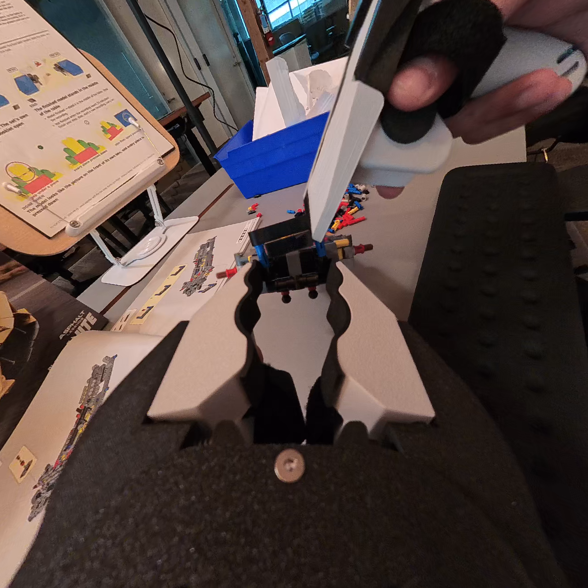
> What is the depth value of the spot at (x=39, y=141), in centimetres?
38.2 centimeters.
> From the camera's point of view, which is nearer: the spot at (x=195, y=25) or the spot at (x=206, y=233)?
The spot at (x=206, y=233).
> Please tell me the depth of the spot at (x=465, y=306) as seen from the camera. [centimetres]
18.7 centimeters.
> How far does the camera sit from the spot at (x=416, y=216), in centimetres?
30.3 centimeters.
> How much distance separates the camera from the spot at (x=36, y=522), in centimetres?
22.4 centimeters.
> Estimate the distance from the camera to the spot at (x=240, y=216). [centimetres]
50.4 centimeters.
